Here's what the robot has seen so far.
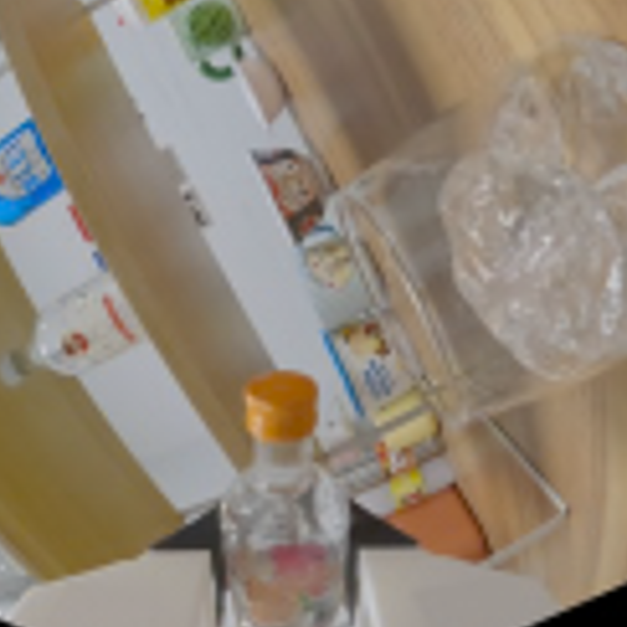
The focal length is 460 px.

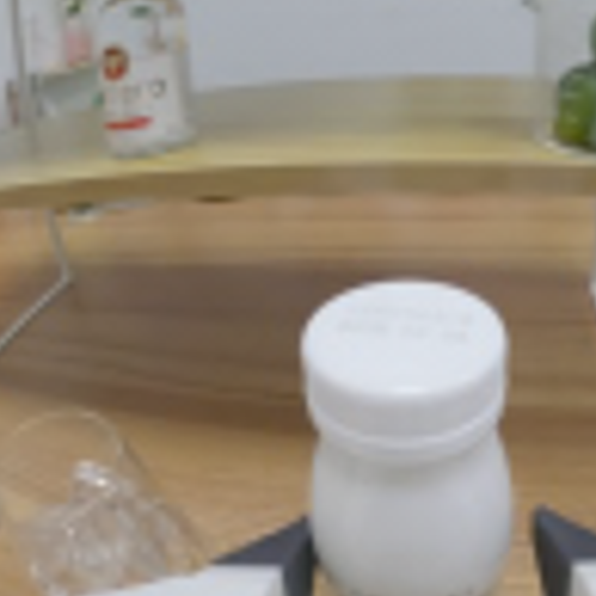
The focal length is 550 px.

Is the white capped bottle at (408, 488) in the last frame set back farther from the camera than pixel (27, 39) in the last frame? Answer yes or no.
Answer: no
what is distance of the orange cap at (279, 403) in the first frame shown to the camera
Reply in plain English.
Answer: Roughly 0.09 m from the viewpoint.
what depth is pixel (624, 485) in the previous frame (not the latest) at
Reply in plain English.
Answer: 0.16 m, roughly.
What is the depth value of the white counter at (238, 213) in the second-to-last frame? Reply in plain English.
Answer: Its depth is about 1.95 m.
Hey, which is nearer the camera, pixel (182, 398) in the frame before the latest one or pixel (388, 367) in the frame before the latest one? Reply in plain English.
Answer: I'd say pixel (388, 367) in the frame before the latest one.
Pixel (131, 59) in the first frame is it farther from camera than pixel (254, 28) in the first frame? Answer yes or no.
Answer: yes
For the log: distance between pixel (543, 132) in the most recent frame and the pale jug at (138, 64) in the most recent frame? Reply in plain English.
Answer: ~0.15 m
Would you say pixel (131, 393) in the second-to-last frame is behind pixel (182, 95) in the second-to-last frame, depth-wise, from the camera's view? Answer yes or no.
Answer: yes
